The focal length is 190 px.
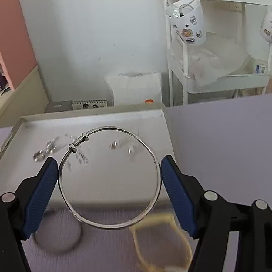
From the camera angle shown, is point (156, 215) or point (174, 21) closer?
point (156, 215)

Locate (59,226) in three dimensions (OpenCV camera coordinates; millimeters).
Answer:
(-91, 118, 202)

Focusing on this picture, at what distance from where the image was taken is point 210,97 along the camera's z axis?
850 millimetres

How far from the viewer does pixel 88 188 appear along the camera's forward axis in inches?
9.66

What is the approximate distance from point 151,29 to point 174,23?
0.338 m

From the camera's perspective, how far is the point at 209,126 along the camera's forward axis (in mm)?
317

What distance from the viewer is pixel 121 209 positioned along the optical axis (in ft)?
0.717

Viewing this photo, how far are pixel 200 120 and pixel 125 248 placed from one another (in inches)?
9.73

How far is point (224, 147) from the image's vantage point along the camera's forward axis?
278 mm

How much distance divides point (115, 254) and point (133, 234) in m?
0.038

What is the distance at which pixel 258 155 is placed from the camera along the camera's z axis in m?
0.256

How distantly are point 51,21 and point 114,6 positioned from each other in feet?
0.877

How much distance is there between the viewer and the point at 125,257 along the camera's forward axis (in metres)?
0.176

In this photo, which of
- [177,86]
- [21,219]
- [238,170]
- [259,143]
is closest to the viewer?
[21,219]

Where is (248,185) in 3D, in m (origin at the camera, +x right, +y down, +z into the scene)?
(0.160, 0.074, 0.223)

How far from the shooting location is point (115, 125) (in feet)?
1.099

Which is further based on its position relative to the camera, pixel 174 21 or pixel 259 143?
pixel 174 21

